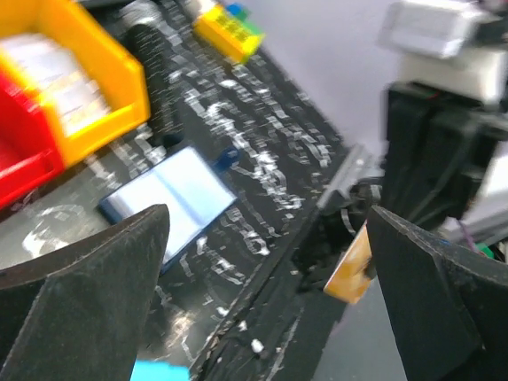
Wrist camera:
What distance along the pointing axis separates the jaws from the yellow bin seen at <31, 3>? 300 mm.
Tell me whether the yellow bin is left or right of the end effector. That's left.
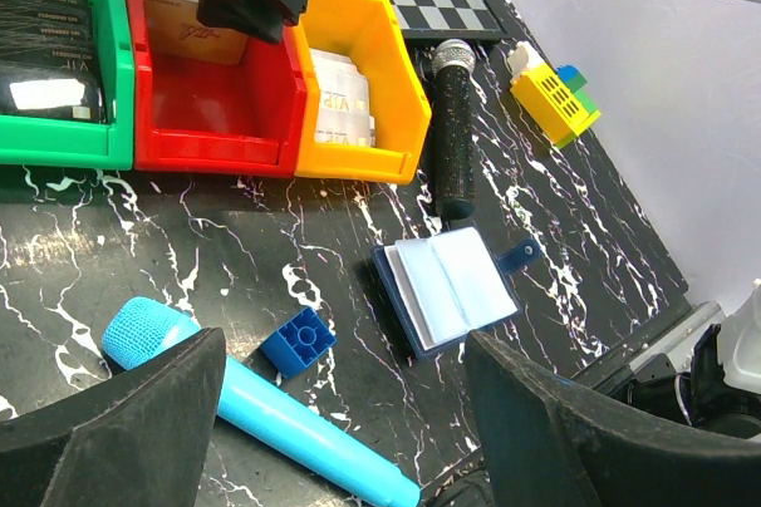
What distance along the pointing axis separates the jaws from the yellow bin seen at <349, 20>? 412 mm.
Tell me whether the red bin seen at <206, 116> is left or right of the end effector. That's left.
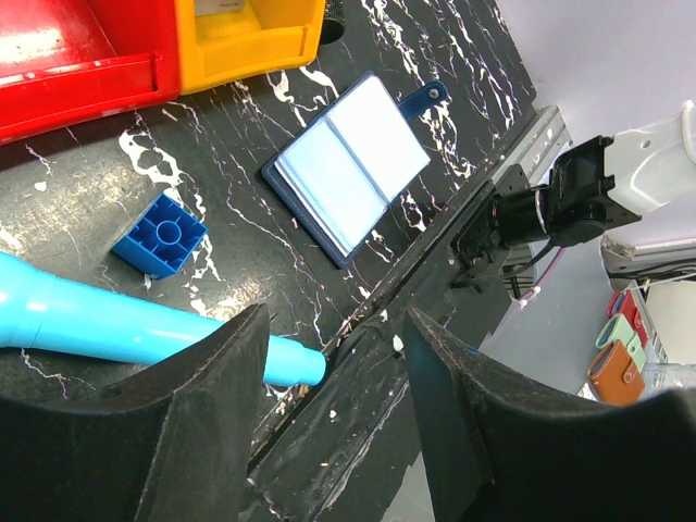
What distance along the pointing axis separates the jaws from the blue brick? 71 mm.
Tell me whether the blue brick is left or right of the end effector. That's left.
